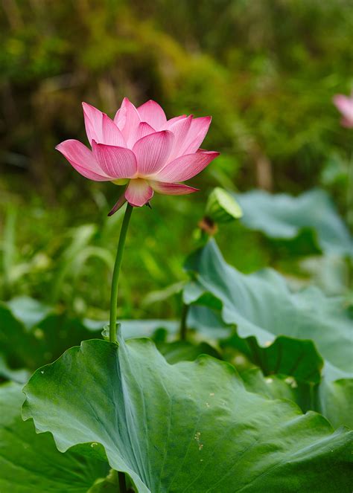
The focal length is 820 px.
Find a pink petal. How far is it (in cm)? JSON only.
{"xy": [185, 166], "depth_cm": 96.0}
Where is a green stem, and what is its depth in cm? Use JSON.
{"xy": [115, 276], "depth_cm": 98.6}
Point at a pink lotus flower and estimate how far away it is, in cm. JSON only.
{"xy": [141, 151], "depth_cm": 94.0}
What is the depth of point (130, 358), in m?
1.047
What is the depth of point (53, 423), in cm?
94.1
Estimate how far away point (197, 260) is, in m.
1.352
